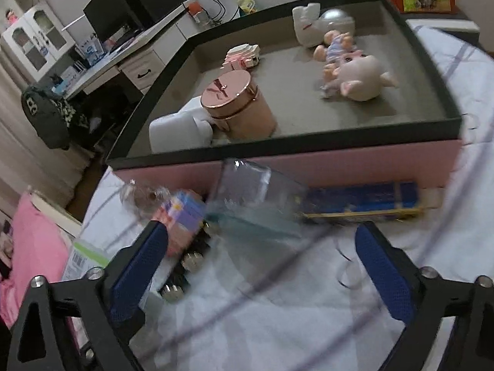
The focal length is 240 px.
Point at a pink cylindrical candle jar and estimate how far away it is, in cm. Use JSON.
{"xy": [233, 99], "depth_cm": 16.2}
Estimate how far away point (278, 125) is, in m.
0.20
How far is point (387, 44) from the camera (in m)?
0.21
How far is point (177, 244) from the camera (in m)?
0.14
